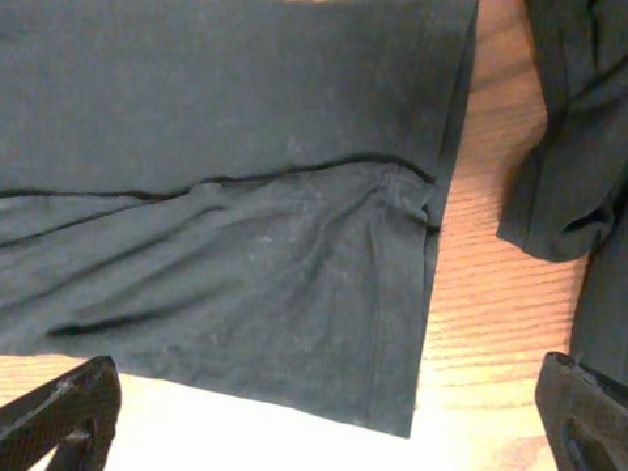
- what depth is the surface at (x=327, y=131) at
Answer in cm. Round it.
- It's about 25 cm away.
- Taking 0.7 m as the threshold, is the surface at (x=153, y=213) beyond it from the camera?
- no
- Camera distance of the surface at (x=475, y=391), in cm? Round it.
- The camera is 23 cm from the surface at (x=475, y=391).
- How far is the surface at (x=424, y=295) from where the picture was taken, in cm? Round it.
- Looks like 24 cm.
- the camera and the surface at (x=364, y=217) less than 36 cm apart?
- yes
